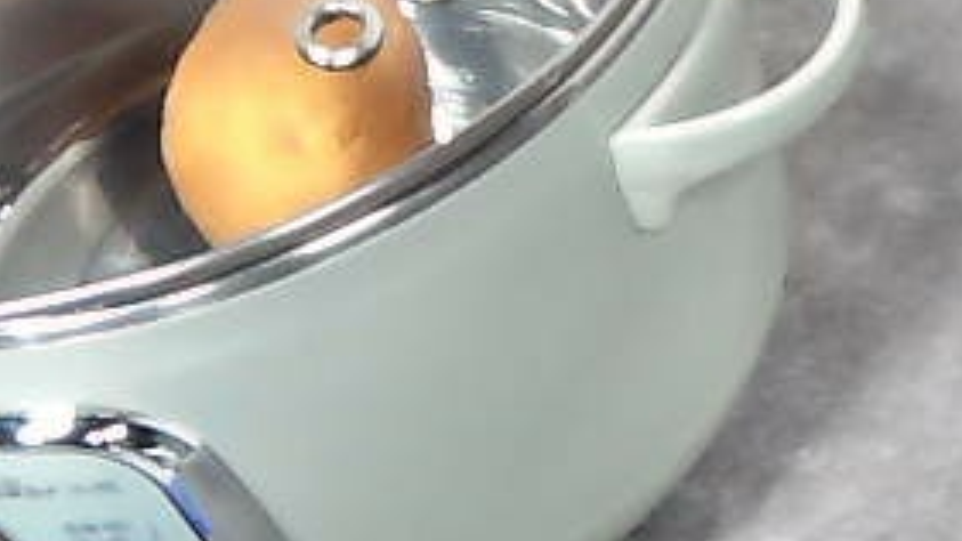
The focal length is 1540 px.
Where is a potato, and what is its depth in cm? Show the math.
Location: (292, 101)
Endpoints: (162, 153), (413, 27)
Apparent size = √((413 − 162)² + (153 − 27)²) = 281 px
True size ≈ 6.6 cm
Distance = focal length × true size / apparent size = 1540 × 6.6 / 281 = 36.2 cm
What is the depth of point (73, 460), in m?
0.28
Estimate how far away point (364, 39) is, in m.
0.36
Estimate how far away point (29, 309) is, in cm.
26.3
